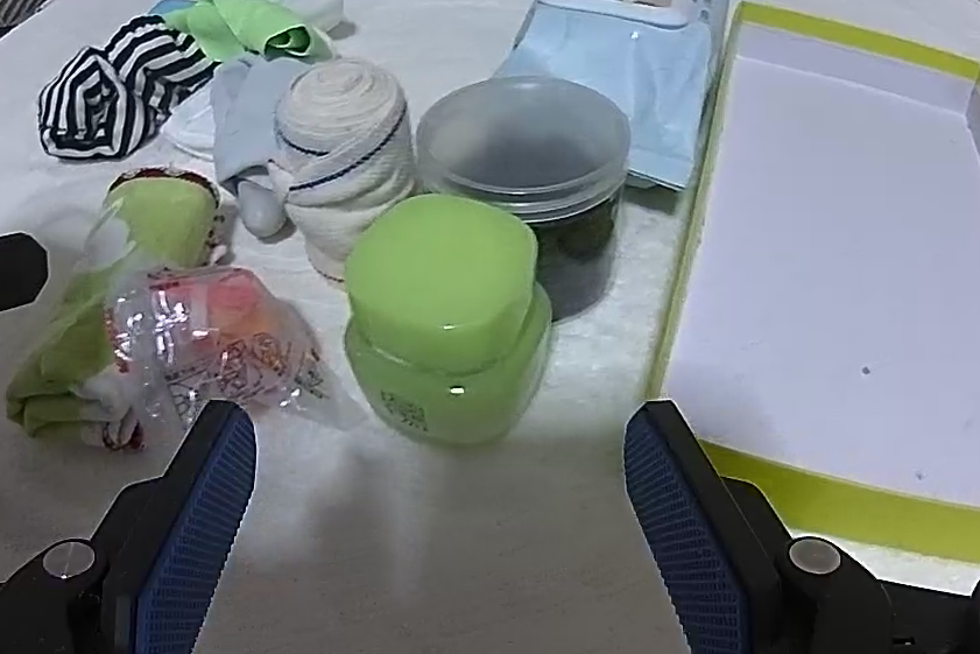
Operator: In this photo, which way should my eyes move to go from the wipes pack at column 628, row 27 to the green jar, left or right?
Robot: Left.
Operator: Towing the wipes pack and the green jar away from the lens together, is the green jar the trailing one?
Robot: Yes.
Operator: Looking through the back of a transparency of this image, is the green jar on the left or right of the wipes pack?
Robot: Right.
